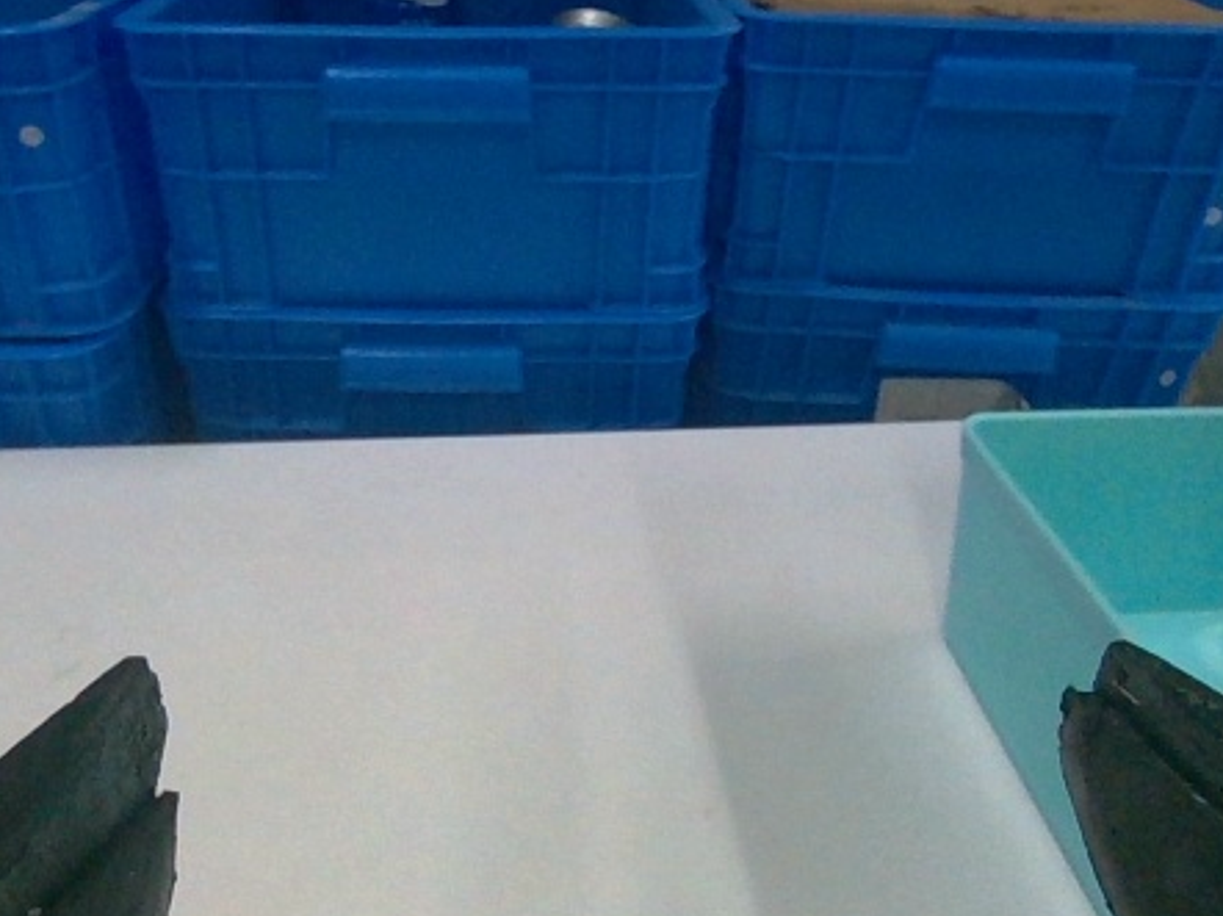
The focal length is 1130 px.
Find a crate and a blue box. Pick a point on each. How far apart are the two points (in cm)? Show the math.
Crate: at (502, 159), depth ≈ 58.1 cm
Blue box: at (944, 156), depth ≈ 62.2 cm
Gap across the image ≈ 24.5 cm
Depth gap = 62.2 - 58.1 = 4.1 cm
Total distance = sqrt(gap across the image^2 + depth gap^2) = sqrt(24.5^2 + 4.1^2) = 24.8 cm
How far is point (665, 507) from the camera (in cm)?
55.0
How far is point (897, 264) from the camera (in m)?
0.657
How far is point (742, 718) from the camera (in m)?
0.429
